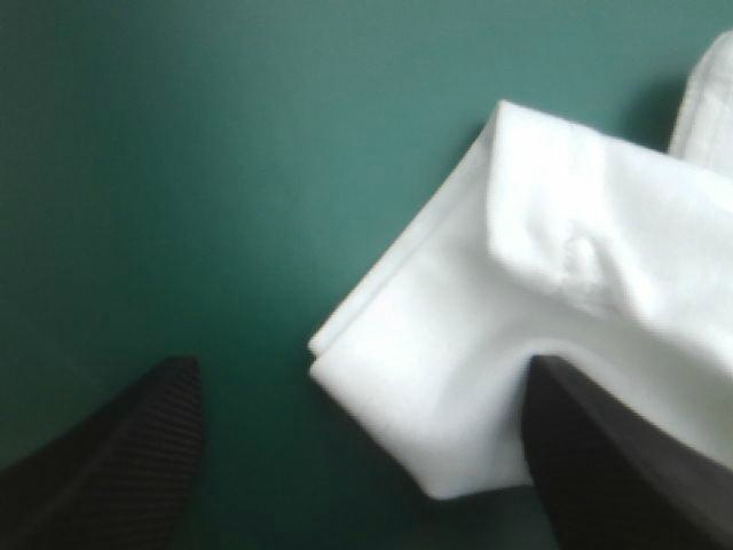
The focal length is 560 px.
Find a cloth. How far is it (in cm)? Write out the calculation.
Pixel: (424, 314)
Opposite edges: (521, 107), (521, 482)
Apparent size = 482 - 107 = 375 px
True size: about 7.9 cm
Depth = focal length * true size / apparent size = 560 * 7.9 / 375 = 11.8 cm
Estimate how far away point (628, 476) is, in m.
0.08
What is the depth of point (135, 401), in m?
0.10
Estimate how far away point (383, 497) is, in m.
0.13
